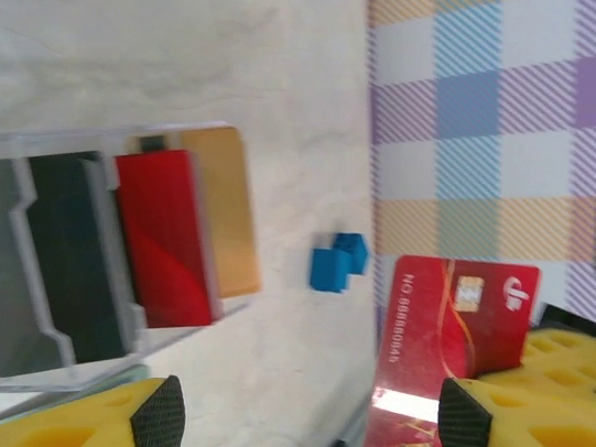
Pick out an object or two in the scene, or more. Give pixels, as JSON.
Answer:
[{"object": "clear tray", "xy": [83, 369]}]

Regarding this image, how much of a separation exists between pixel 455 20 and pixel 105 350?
0.63 metres

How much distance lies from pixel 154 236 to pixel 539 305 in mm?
582

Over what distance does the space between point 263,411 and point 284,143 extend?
24.2 cm

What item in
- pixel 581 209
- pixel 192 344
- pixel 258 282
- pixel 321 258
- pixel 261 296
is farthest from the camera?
pixel 581 209

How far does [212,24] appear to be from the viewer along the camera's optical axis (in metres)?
0.31

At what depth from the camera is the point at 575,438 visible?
0.07m

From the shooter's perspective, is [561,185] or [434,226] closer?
[561,185]

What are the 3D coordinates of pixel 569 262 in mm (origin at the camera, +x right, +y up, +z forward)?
(371, -54, 578)

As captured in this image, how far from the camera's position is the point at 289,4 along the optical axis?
0.41m

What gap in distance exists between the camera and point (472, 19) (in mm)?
601

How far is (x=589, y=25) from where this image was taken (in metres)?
0.54

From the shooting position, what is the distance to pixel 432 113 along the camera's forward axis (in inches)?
25.19

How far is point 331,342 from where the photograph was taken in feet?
1.63

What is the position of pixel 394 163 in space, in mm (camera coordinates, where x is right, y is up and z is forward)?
(151, 93, 673)

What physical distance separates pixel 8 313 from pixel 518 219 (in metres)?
0.61

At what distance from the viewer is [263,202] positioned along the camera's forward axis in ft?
1.23

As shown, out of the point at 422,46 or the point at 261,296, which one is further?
the point at 422,46
